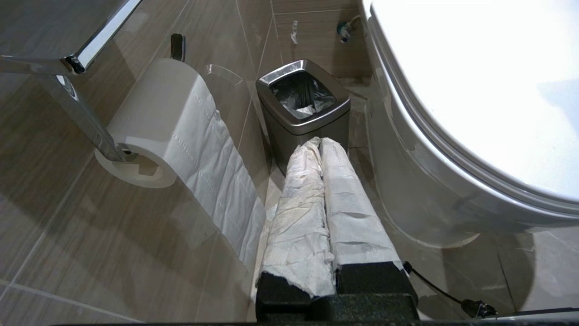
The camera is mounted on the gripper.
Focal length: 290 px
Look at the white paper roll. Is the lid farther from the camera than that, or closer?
farther

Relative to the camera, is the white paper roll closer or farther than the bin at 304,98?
closer

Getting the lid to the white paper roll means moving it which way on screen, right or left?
left

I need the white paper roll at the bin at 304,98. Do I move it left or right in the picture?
right

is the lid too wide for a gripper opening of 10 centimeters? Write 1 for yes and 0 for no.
1

